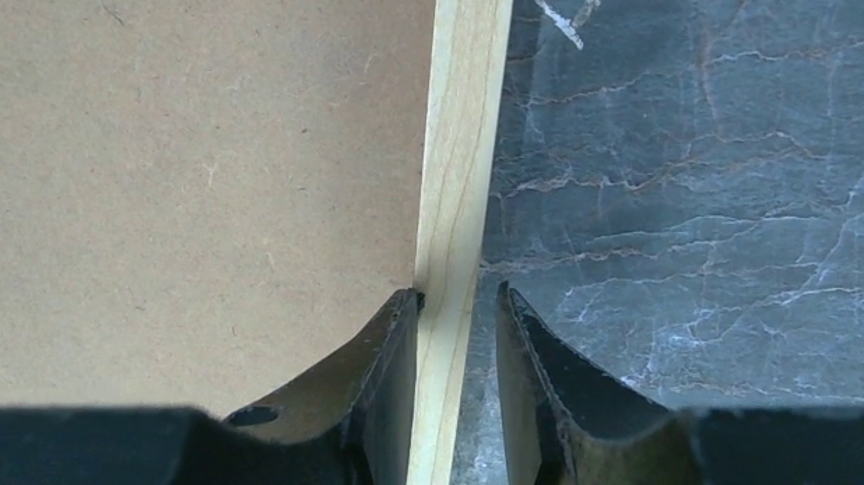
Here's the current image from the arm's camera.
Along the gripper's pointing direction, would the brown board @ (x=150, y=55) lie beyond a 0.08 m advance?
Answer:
No
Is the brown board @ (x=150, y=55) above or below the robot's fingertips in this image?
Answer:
Above
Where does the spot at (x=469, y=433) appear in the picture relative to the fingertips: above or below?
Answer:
Below
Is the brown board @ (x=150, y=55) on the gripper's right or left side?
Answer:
left
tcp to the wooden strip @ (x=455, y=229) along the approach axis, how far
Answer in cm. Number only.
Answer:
0.9
